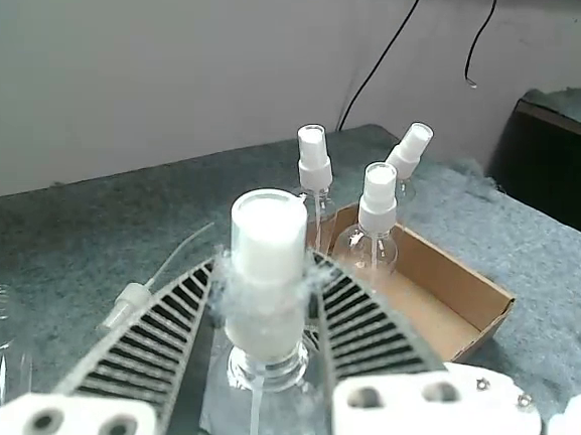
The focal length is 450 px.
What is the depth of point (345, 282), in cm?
11.3
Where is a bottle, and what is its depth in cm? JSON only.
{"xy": [315, 171], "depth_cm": 31.3}
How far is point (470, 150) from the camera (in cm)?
108.8
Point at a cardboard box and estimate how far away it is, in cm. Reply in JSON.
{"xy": [454, 306], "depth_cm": 39.3}
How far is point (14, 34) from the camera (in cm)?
38.0
